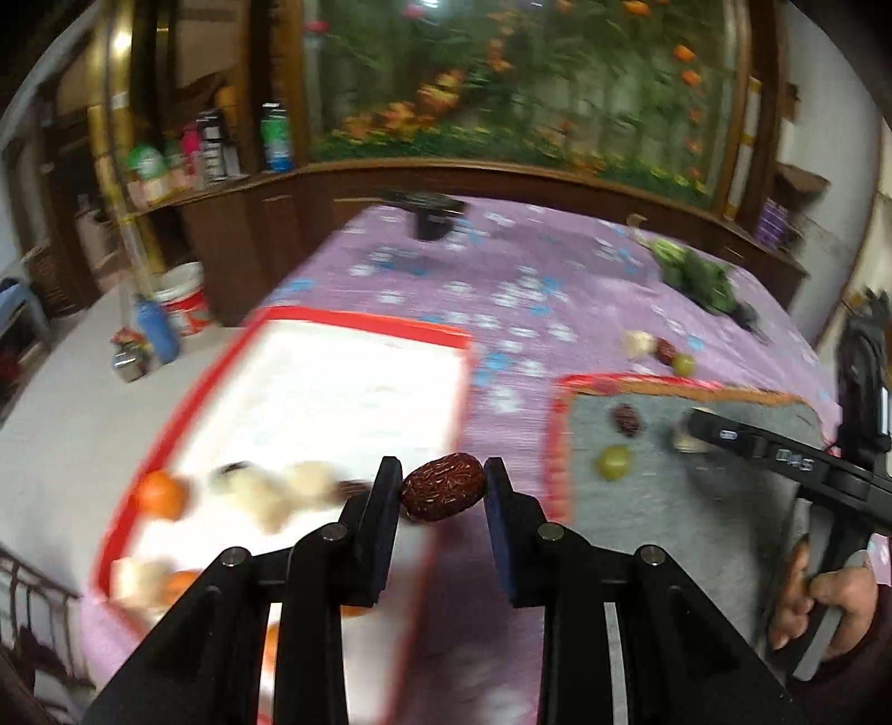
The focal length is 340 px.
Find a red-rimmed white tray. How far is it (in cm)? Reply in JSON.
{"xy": [342, 388], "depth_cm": 26.3}
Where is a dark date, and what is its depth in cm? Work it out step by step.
Pixel: (447, 484)
Endpoints: (433, 460), (453, 515)
Apparent span = √((453 − 433)² + (515 − 460)²) = 59 px
Actual span ≈ 2.0 cm
Distance = focal length × actual span / apparent span = 340 × 2.0 / 59 = 11.5 cm
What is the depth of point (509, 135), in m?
1.035
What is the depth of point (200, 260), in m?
1.254
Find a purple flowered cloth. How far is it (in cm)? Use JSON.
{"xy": [546, 288], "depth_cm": 38.5}
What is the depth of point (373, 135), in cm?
105.0
